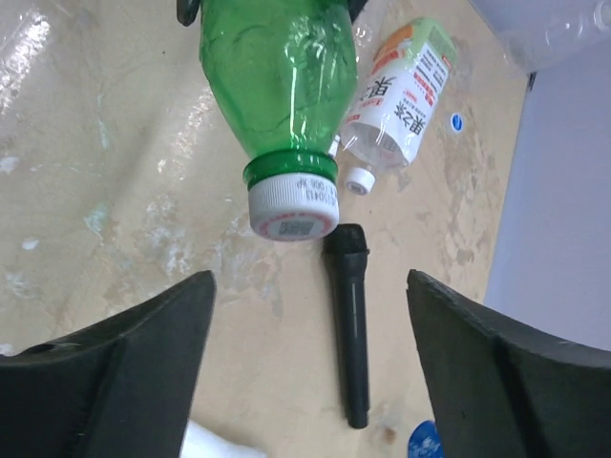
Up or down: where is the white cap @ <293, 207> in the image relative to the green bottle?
down
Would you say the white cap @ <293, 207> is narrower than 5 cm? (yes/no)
yes
